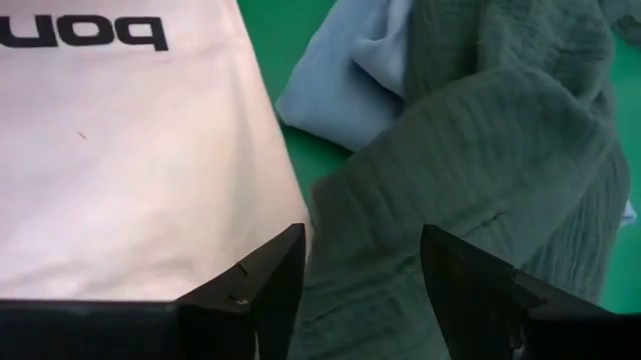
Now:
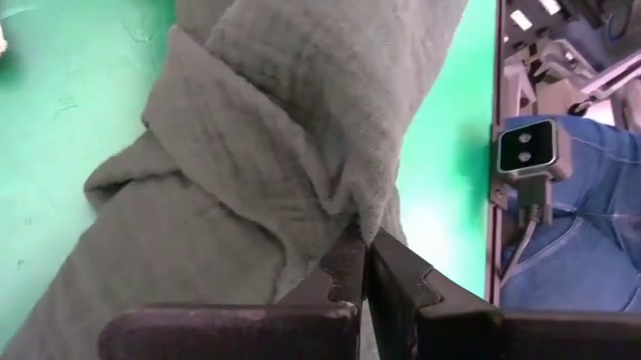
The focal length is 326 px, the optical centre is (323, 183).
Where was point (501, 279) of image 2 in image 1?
out of view
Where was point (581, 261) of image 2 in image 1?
out of view
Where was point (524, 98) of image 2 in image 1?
out of view
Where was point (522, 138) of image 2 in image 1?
out of view
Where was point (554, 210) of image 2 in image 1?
out of view
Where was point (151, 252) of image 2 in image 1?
out of view
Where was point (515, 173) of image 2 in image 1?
out of view
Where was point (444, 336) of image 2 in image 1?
on the gripper
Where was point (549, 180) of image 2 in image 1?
out of view
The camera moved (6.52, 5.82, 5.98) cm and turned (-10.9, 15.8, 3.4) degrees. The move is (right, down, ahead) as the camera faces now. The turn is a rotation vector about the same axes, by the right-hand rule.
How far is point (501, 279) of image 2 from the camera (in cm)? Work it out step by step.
Match in image 1: out of view, so can't triangulate
Depth ≈ 25.4 cm
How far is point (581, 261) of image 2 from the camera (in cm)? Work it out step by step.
Match in image 1: out of view, so can't triangulate
Depth ≈ 51.8 cm
